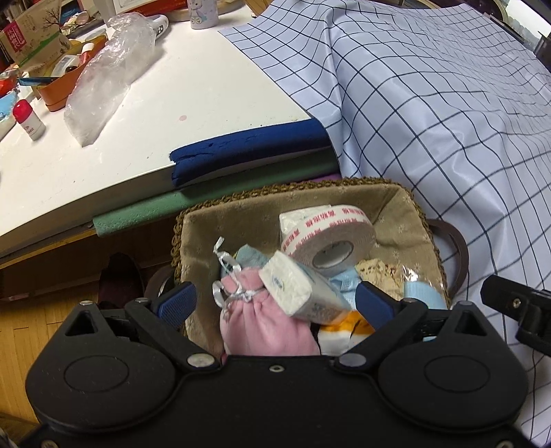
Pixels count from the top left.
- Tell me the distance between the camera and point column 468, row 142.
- Point column 468, row 142 has a depth from the camera of 0.196 m.
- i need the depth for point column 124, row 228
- The scene depth at point column 124, row 228 is 0.299 m.
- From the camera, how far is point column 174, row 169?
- From where the picture was taken, point column 174, row 169 is about 0.273 m away.
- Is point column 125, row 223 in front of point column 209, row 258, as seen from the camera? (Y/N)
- N
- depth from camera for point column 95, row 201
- In this image, the depth of point column 95, row 201 is roughly 0.265 m.
